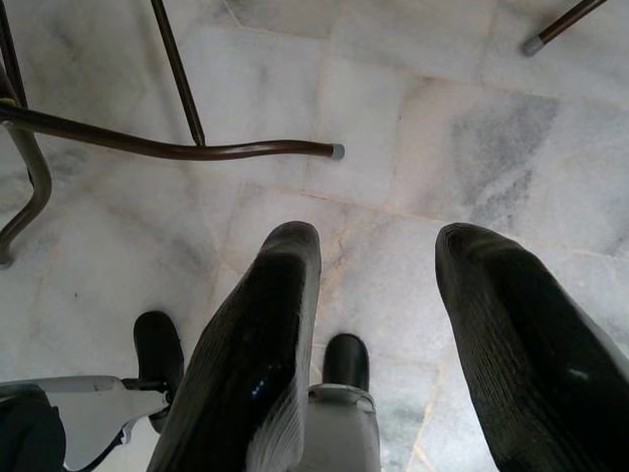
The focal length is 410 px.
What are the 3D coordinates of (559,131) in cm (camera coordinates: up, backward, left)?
(17.7, -68.0, -41.2)

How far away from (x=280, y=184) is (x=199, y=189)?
0.146 metres

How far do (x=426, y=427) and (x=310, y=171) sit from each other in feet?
1.472

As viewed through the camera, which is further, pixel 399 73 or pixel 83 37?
pixel 83 37

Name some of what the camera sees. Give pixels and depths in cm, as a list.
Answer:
- dark metal table leg (175, 149): 56.0 cm
- pale marble floor (466, 106): 70.0 cm

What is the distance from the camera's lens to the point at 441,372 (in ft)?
2.072

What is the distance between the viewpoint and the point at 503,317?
0.213 ft

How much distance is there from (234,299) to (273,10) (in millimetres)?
829

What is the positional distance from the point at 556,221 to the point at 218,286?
0.565 meters

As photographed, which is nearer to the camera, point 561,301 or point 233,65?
point 561,301

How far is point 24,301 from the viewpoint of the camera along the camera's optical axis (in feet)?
2.364

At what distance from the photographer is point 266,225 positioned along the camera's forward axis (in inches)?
27.48

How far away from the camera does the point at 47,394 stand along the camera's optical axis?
0.348 meters

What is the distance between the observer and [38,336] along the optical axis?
2.321 feet

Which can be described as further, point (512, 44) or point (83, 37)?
point (83, 37)

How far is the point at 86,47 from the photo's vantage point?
83.4 centimetres

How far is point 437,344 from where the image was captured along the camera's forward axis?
63.9cm

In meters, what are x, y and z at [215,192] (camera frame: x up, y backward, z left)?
(0.077, -0.718, 0.173)
